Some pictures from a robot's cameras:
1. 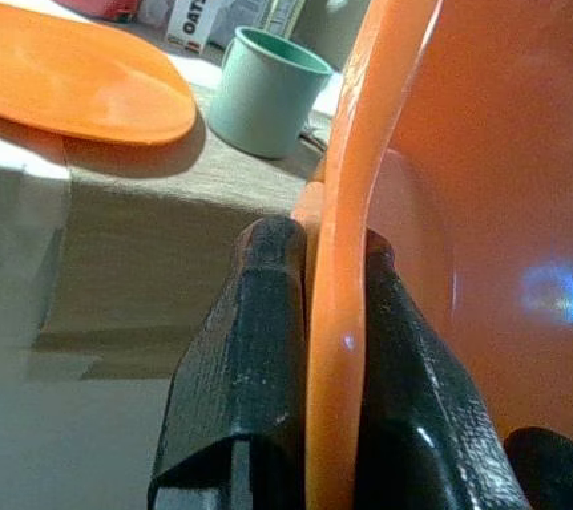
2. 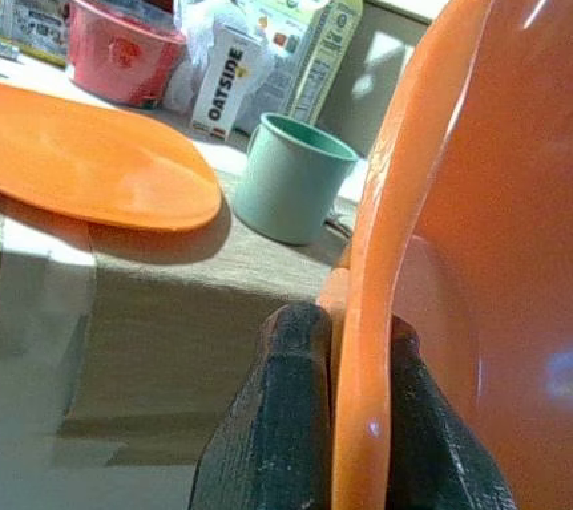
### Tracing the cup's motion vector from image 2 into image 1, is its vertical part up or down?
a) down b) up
b) up

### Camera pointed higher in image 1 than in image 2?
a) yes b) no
b) no

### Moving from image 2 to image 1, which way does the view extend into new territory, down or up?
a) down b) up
a) down

